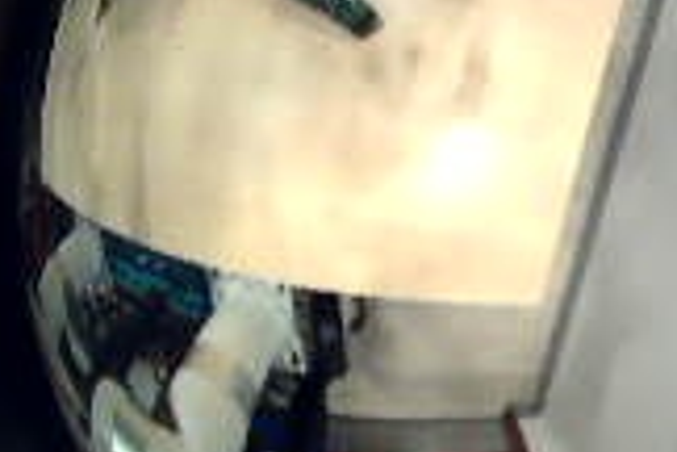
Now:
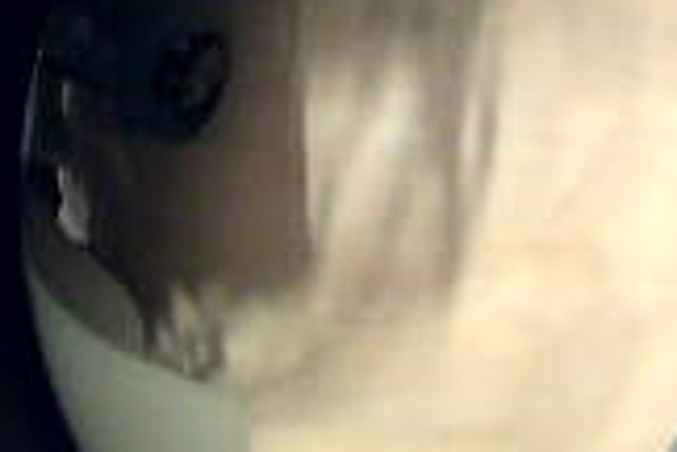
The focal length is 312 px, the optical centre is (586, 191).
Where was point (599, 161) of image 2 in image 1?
[489, 46]
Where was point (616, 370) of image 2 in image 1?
[498, 143]
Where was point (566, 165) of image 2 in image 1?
[479, 45]
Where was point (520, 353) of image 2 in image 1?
[457, 110]
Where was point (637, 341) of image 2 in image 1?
[508, 129]
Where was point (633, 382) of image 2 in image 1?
[508, 159]
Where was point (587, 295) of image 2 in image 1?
[484, 93]
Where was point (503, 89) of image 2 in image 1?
[463, 23]
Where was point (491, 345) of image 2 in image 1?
[448, 102]
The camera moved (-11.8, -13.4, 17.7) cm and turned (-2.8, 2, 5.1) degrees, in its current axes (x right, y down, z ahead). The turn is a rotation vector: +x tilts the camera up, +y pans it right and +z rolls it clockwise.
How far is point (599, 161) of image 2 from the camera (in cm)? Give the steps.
In image 1: (489, 46)
Lens distortion: too large to triangulate
Depth by eye ≈ 8.8 cm
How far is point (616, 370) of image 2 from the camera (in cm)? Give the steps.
In image 1: (498, 143)
Lens distortion: too large to triangulate
Depth by eye ≈ 12.7 cm
